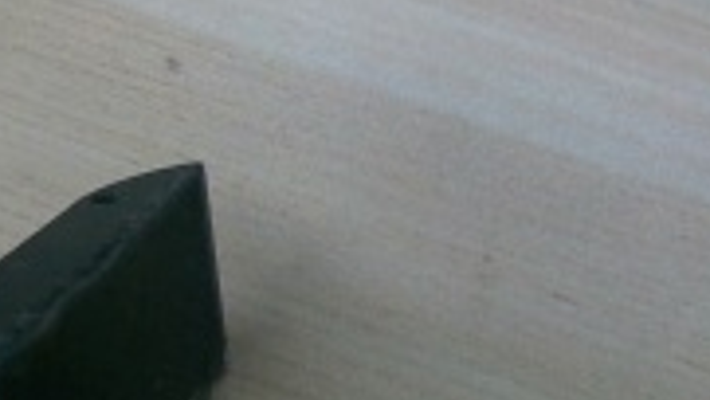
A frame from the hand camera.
Prompt: Identify whichever of the surface at (17, 115) and the surface at (182, 323) lies farther from the camera.
Response: The surface at (17, 115) lies farther out.

Prompt: What depth does the camera see the surface at (511, 56) at?
Response: Its depth is about 114 mm.

Prompt: What's the depth to the surface at (500, 29)?
Response: Somewhere near 117 mm.

Prompt: Say the depth of the surface at (272, 350).
Response: It's about 104 mm away.

